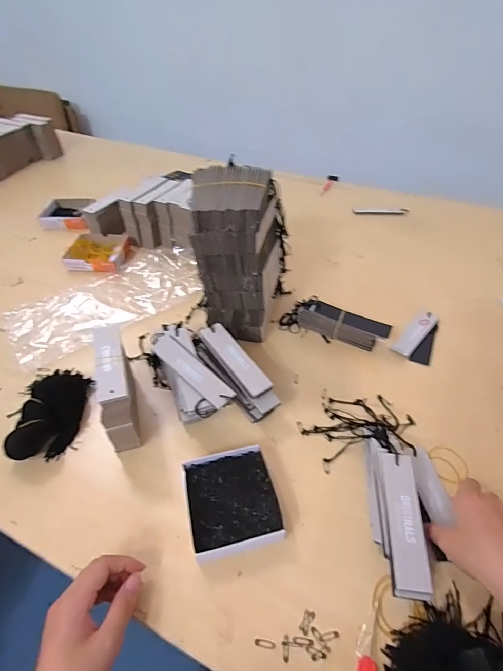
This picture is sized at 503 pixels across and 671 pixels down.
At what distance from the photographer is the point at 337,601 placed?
370mm

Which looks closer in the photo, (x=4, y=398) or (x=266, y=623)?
(x=266, y=623)

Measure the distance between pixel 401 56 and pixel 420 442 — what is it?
2.455m

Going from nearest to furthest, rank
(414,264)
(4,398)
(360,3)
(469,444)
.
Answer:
1. (469,444)
2. (4,398)
3. (414,264)
4. (360,3)

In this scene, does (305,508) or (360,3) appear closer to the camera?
(305,508)

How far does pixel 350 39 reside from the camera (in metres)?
2.215

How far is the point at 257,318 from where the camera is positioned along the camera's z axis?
59.2 cm

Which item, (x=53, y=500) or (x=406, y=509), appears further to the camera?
(x=53, y=500)

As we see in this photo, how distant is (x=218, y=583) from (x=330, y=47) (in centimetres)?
283.7

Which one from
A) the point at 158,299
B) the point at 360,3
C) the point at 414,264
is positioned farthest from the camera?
the point at 360,3

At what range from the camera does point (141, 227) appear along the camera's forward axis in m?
0.798

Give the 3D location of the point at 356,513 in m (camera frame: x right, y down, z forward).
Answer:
(0.119, 0.201, 0.429)

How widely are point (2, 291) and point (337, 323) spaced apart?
2.049ft

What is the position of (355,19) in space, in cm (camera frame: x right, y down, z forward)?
(58.9, -179.1, 215.3)

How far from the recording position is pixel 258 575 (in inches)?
15.21

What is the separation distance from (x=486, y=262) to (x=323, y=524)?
657 mm

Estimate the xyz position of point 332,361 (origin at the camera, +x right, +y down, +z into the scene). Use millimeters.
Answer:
(128, 41, 597)

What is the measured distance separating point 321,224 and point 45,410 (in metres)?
0.662

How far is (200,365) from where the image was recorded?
19.51 inches

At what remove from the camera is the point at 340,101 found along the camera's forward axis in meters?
2.357

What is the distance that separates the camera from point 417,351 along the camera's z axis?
0.605 metres

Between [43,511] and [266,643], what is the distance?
279 mm

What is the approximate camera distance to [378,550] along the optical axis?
1.314ft
